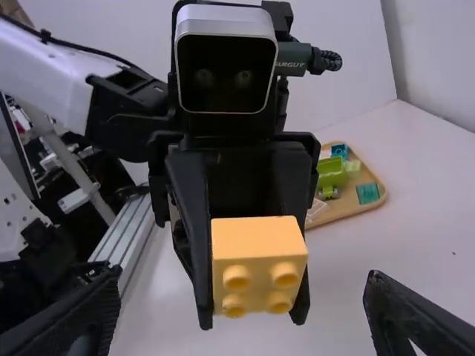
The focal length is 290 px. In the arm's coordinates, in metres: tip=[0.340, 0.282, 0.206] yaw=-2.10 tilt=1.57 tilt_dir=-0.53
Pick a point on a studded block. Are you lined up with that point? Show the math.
Studded block: pixel (259, 263)
Going straight down, the gripper lands at: (240, 287)
Gap right in the picture ≈ 0.008 m
Gap up in the picture ≈ 0.004 m
Picture right, in the arm's axes = (cos(yaw), sin(yaw)) = (cos(-2.10), sin(-2.10)) = (-0.505, -0.863)
Picture up, in the arm's axes = (-sin(yaw), cos(yaw)) = (0.863, -0.505)
Move = gap right × picture right + gap up × picture up = 0.008 × (-0.505, -0.863) + 0.004 × (0.863, -0.505) = (-0.001, -0.009) m
Target = tip + move = (0.340, 0.282) + (-0.001, -0.009) = (0.339, 0.273) m
Length of the move = √((-0.001)² + (-0.009)²) = 0.009 m
Lined up (within 0.02 m)? 0.009 < 0.02, so yes
